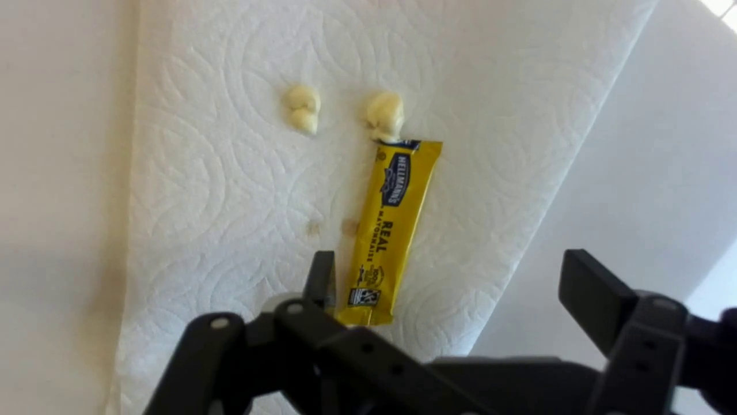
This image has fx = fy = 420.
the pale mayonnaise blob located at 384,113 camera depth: 6.0 inches
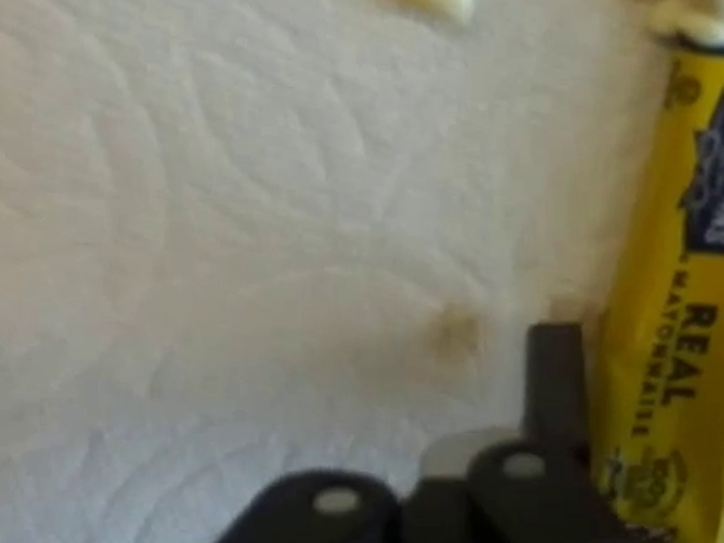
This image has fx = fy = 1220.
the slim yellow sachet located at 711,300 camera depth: 5.9 inches
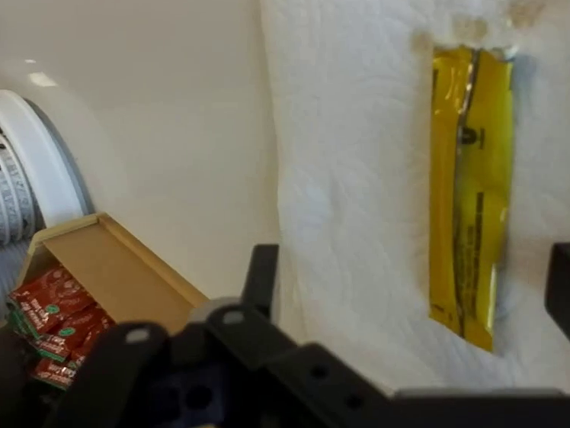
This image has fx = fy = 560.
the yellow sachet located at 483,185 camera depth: 6.4 inches
